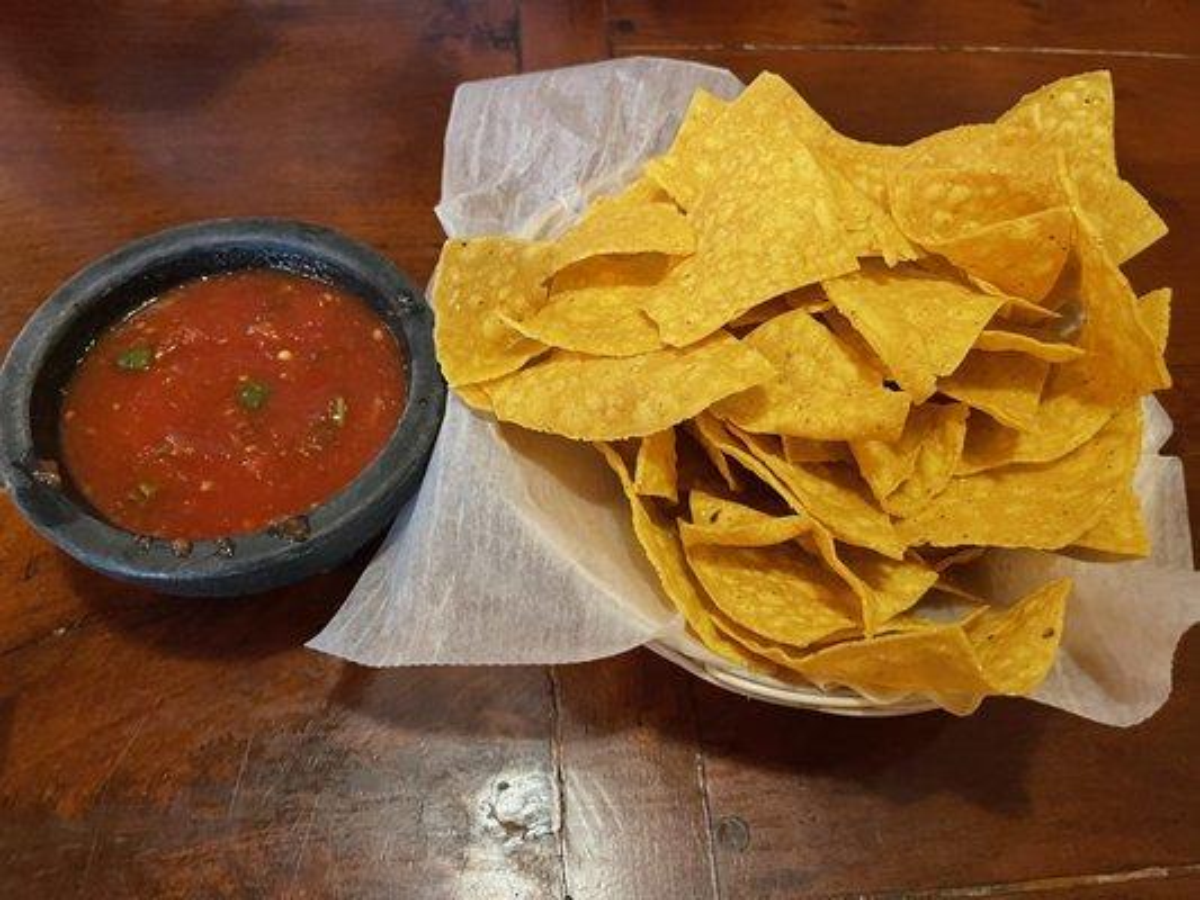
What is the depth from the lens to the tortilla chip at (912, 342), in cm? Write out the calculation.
Opposite edges: (824, 282), (933, 392)
Real span parallel to the image plane ≈ 4.1 cm
Apparent span = √((933 - 824)² + (392 - 282)²) = 155 px
Focal length ≈ 990 px
Distance = focal length × real span / apparent span = 990 × 4.1 / 155 = 26.2 cm
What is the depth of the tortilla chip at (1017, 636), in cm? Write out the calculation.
Opposite edges: (966, 637), (1069, 590)
Real span parallel to the image plane ≈ 2.7 cm
Apparent span = √((1069 - 966)² + (637 - 590)²) = 113 px
Distance = focal length × real span / apparent span = 990 × 2.7 / 113 = 23.7 cm
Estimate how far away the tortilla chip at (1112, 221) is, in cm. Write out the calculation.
Opposite edges: (1088, 165), (1143, 251)
Real span parallel to the image plane ≈ 3.0 cm
Apparent span = √((1143 - 1088)² + (251 - 165)²) = 102 px
Distance = focal length × real span / apparent span = 990 × 3.0 / 102 = 29.1 cm
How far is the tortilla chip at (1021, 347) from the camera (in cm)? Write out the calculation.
Opposite edges: (978, 338), (1080, 356)
Real span parallel to the image plane ≈ 2.8 cm
Apparent span = √((1080 - 978)² + (356 - 338)²) = 104 px
Distance = focal length × real span / apparent span = 990 × 2.8 / 104 = 26.7 cm
